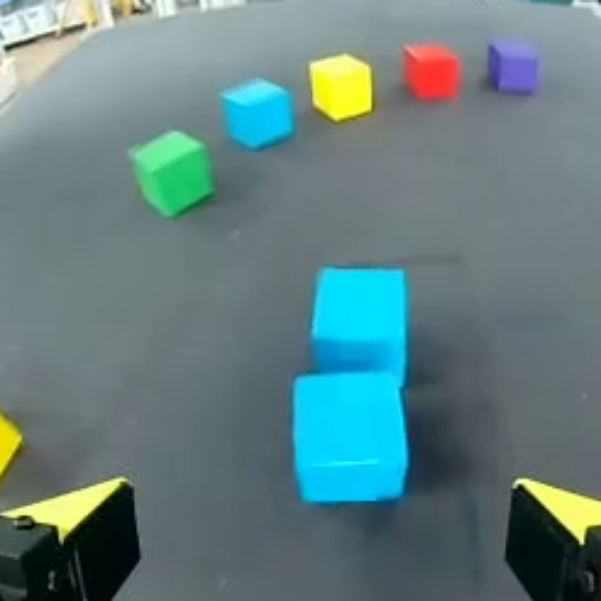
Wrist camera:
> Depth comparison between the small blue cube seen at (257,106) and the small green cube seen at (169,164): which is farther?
The small blue cube, by depth.
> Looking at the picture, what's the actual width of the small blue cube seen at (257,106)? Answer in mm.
About 38 mm, judging by the image.
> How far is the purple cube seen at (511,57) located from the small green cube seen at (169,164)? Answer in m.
About 0.251 m, straight-line.
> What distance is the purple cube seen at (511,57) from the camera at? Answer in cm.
Looks like 32.8 cm.
